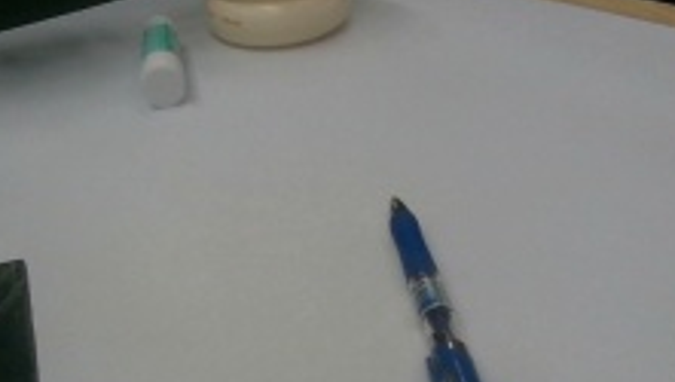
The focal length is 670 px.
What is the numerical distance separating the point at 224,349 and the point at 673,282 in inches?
6.35

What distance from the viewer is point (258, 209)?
297 millimetres

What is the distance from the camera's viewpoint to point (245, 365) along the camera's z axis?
21.8 centimetres

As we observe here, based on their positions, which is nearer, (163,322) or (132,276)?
(163,322)

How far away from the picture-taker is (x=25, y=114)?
396mm

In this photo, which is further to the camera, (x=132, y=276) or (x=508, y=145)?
(x=508, y=145)

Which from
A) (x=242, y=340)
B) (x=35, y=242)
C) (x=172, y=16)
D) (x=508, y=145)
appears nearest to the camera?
(x=242, y=340)

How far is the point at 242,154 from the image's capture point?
0.339 metres

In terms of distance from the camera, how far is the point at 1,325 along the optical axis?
0.073m

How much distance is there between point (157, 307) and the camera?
244 mm

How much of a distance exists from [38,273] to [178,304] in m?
0.067

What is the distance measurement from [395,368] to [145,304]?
9.8 cm

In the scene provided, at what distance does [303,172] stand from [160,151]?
0.082m

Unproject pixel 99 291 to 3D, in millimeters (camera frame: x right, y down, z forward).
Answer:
(-94, 40, 253)

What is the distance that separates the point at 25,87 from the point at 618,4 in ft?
1.466

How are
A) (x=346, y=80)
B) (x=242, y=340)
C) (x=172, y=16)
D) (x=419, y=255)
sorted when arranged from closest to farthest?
1. (x=242, y=340)
2. (x=419, y=255)
3. (x=346, y=80)
4. (x=172, y=16)

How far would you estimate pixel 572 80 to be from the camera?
1.277 ft

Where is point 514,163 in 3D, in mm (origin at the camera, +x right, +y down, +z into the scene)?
(82, -12, 319)

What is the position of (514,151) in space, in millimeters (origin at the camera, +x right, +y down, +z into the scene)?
(84, -18, 328)

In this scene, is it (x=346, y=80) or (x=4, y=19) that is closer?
(x=346, y=80)

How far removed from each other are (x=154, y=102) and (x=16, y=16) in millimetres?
274

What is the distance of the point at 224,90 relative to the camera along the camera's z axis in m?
0.408

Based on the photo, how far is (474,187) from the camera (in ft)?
0.992
